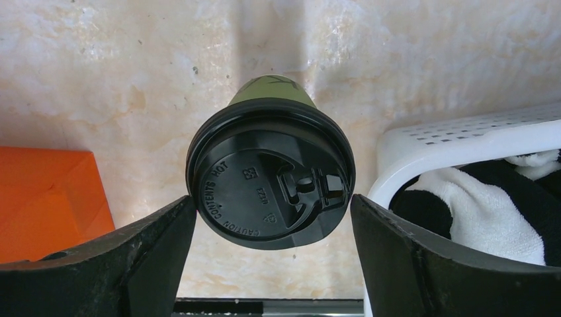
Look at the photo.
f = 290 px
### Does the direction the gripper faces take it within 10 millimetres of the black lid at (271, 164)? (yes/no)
no

